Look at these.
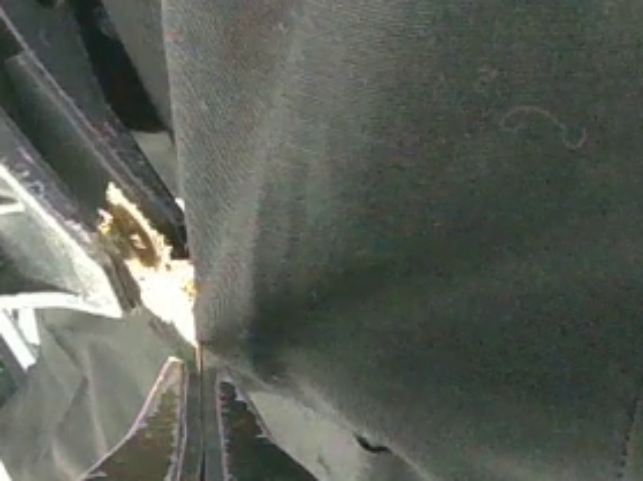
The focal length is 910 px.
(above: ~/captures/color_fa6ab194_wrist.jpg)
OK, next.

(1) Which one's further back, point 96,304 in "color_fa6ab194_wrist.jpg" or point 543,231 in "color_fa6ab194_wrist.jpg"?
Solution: Looks like point 96,304 in "color_fa6ab194_wrist.jpg".
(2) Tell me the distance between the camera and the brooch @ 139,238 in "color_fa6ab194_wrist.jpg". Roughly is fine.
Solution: The brooch @ 139,238 in "color_fa6ab194_wrist.jpg" sits about 0.18 metres away.
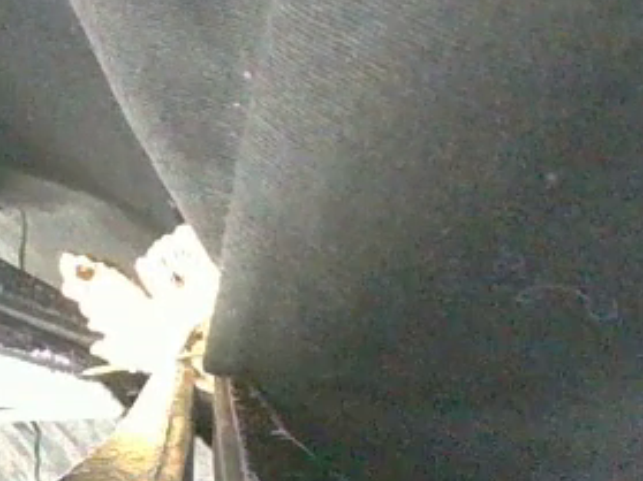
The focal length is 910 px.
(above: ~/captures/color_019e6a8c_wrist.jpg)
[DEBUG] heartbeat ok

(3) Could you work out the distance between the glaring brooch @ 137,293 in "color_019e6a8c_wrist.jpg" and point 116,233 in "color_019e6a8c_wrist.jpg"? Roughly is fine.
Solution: Looks like 0.03 metres.
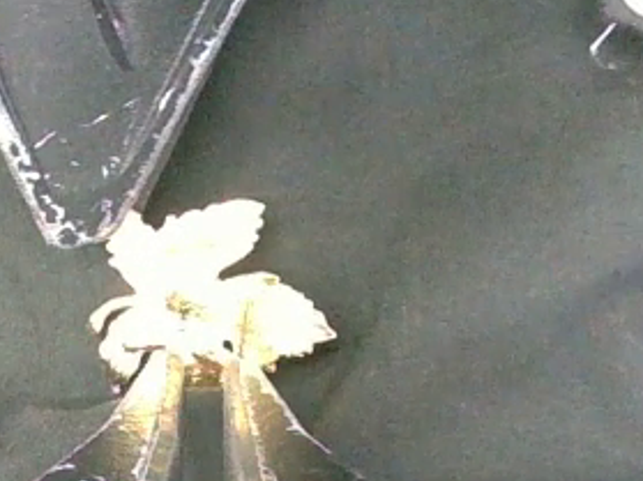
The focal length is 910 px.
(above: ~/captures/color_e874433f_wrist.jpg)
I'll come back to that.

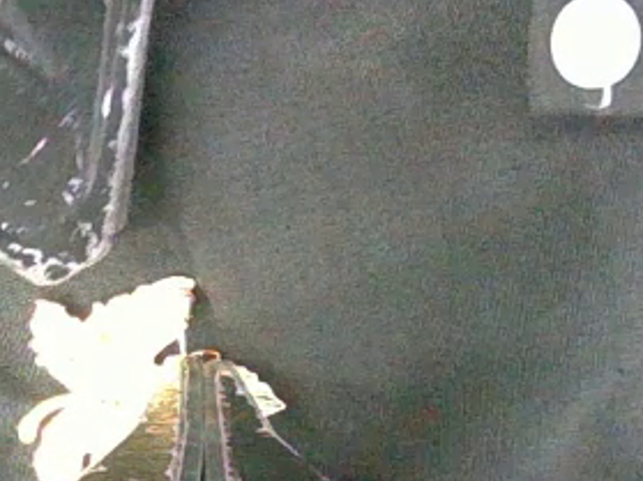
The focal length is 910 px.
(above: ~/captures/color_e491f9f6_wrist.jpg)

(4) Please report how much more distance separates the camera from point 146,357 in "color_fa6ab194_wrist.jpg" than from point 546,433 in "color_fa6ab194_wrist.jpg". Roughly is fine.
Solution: About 0.25 metres.
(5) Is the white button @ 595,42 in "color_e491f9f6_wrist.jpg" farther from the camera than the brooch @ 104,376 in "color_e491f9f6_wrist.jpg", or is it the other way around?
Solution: The brooch, I'd say.
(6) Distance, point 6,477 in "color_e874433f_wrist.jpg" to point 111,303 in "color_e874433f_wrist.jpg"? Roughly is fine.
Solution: They're about 0.04 metres apart.
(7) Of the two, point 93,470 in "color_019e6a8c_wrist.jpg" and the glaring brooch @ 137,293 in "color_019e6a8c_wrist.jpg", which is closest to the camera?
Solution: The closer one is point 93,470 in "color_019e6a8c_wrist.jpg".
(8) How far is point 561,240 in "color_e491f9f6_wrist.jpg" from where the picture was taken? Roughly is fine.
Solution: Somewhere near 0.14 metres.
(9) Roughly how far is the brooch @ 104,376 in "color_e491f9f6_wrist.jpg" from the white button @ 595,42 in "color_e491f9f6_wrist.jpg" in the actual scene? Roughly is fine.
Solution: Just about 0.09 metres.
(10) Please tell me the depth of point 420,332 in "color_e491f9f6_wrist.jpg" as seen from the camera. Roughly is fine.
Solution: That's 0.15 metres.
